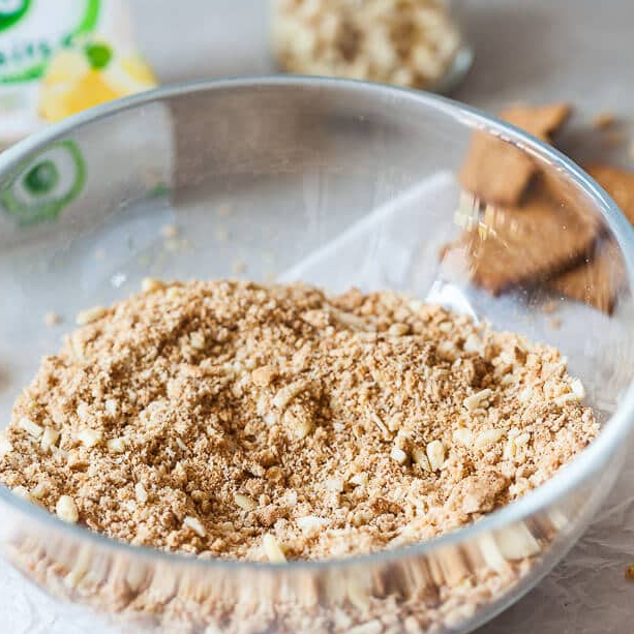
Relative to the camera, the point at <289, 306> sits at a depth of 74.5 centimetres.
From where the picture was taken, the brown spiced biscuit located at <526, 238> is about 74.9 centimetres away.
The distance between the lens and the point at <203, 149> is 79.4 centimetres.
